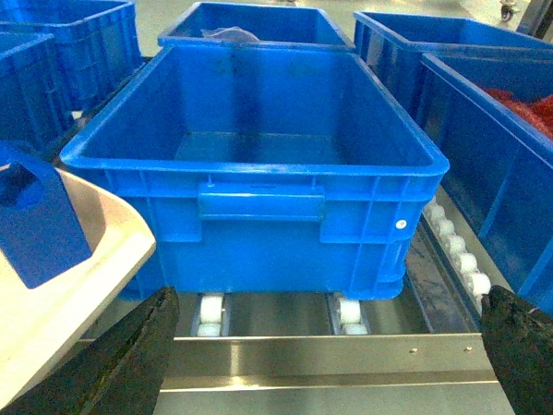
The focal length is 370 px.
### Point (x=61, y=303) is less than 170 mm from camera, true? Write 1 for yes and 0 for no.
0

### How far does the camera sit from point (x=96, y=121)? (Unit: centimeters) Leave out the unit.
35.2

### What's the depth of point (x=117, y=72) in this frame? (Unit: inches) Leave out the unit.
35.1

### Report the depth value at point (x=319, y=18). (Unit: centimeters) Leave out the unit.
94.6

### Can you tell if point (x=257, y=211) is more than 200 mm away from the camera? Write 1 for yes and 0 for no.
1

